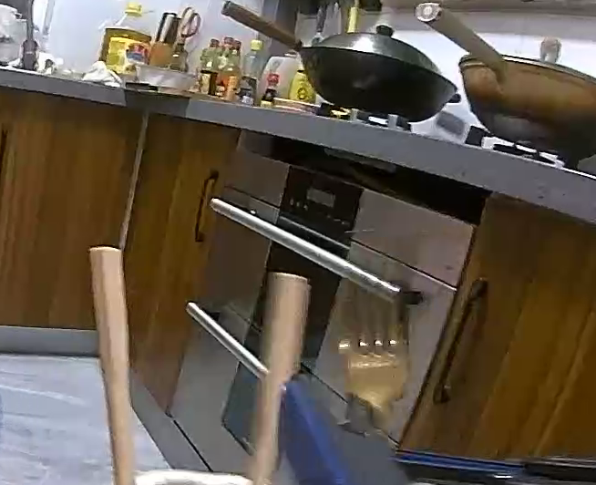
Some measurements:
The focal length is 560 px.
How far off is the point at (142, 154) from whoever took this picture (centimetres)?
147.0 cm.
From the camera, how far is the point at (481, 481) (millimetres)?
155 mm.
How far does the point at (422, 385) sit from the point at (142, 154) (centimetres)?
106.4 cm.
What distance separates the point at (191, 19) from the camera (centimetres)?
181.1 cm.
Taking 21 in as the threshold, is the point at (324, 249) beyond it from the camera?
Yes.
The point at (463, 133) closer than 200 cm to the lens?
Yes.
